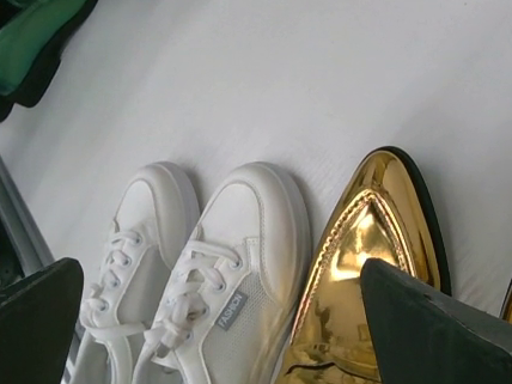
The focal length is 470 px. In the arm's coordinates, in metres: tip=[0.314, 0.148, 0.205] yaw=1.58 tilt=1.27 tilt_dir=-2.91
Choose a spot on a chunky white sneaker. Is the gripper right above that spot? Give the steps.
Chunky white sneaker: at (156, 215)
Spot straight below the gripper: (394, 317)
Offset right in the image: about -0.172 m
Offset up in the image: about 0.088 m
Image right, in the arm's axes = (cos(yaw), sin(yaw)) = (cos(1.58), sin(1.58)) = (-0.009, 1.000)
Image up, in the arm's axes = (-sin(yaw), cos(yaw)) = (-1.000, -0.009)
Move = offset right * image right + offset up * image up = -0.172 * (-0.009, 1.000) + 0.088 * (-1.000, -0.009) = (-0.086, -0.173) m
Target = tip + move = (0.314, 0.148) + (-0.086, -0.173) = (0.228, -0.025) m
Distance to move = sqrt((-0.086)^2 + (-0.173)^2) = 0.193 m
Lined up (within 0.02 m)? 0.193 >= 0.02, so no
